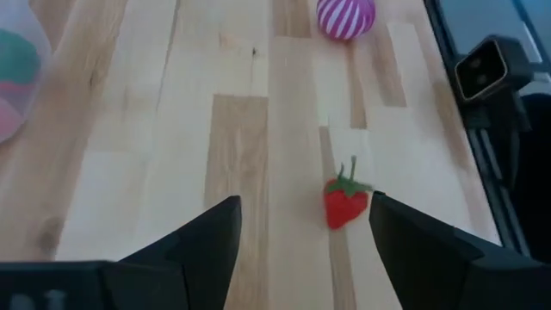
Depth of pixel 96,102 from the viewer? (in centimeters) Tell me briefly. About 21.9 cm from the camera.
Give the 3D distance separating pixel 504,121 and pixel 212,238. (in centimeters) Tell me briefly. I'd say 27.4 cm.
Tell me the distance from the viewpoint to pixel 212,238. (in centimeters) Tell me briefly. It's 7.4 cm away.
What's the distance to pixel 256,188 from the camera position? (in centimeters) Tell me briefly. Around 21.1 cm.
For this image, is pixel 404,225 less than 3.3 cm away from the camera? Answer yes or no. No
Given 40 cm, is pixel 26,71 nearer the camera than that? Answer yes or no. Yes
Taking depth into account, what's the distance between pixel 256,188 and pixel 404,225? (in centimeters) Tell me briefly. Estimated: 14.0 cm.
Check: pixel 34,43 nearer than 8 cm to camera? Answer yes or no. No
